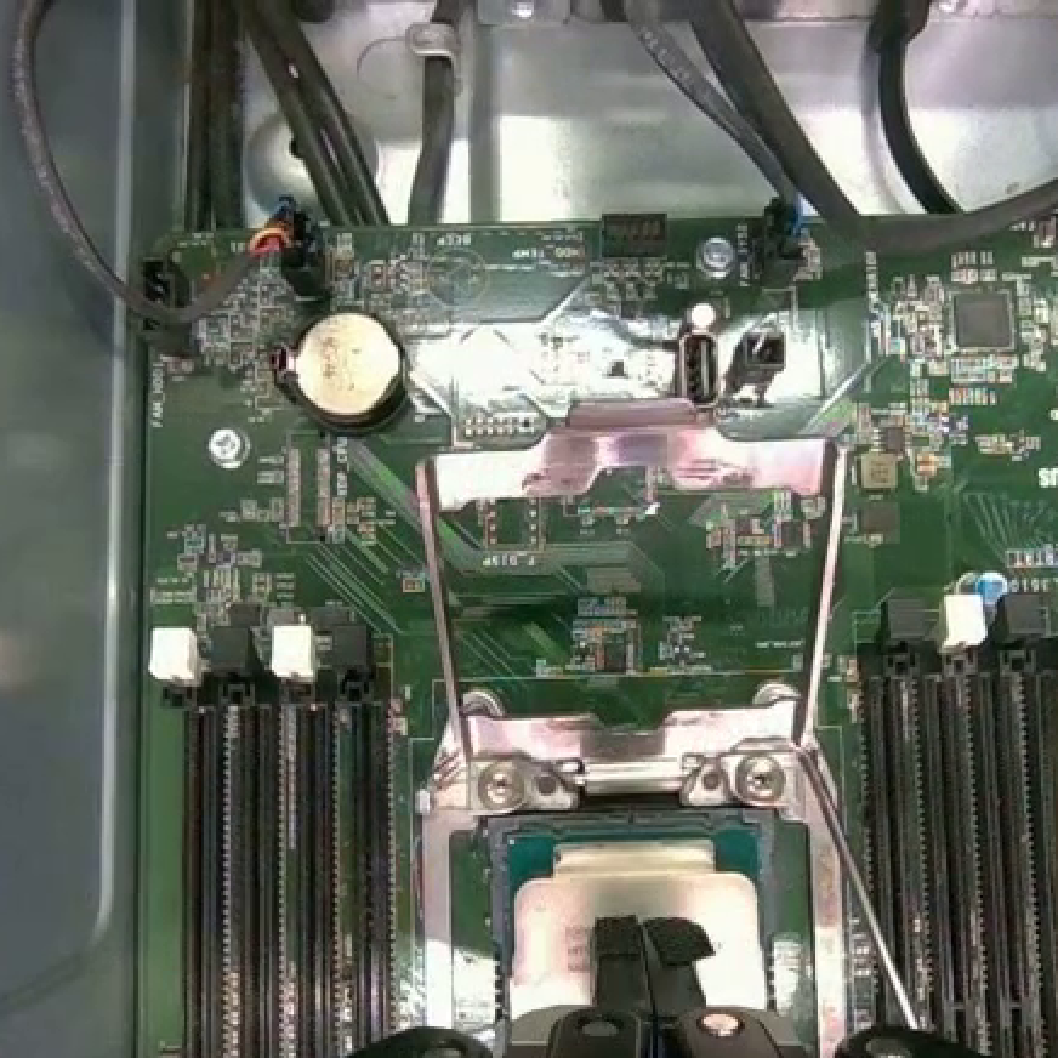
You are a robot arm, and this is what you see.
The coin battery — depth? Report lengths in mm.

179

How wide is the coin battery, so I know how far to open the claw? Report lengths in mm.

22

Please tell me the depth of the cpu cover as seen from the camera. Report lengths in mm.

178

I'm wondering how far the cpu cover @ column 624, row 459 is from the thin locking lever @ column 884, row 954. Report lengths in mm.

101

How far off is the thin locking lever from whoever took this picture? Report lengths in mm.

173

